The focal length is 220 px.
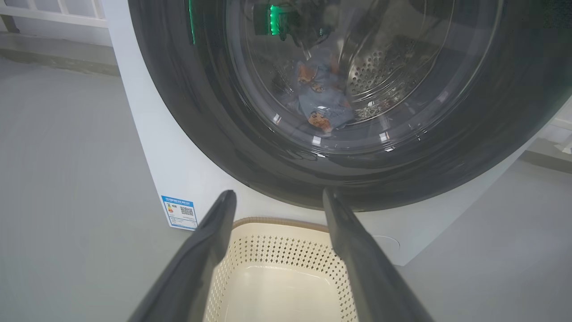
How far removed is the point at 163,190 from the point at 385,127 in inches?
16.48

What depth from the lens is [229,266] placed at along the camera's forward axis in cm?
44.8

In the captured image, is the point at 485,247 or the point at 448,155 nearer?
the point at 448,155

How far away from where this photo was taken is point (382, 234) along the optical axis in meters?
0.447

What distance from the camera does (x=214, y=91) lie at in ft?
0.873

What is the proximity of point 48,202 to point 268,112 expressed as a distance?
0.611m

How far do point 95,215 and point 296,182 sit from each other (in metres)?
0.517

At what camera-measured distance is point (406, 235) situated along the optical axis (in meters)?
0.445

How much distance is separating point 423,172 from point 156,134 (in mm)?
399

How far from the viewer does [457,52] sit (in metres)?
0.252

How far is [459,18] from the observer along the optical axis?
0.769ft

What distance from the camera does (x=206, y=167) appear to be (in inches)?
14.76

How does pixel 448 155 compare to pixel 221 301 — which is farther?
pixel 221 301

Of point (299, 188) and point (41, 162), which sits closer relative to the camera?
point (299, 188)

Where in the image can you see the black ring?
(201, 134)

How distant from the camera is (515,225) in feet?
2.238

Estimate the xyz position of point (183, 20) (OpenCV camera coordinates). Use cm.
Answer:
(-10.6, -14.4, 22.7)

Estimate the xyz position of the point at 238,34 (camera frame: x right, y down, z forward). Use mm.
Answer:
(-55, -145, 257)

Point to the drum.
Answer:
(380, 76)
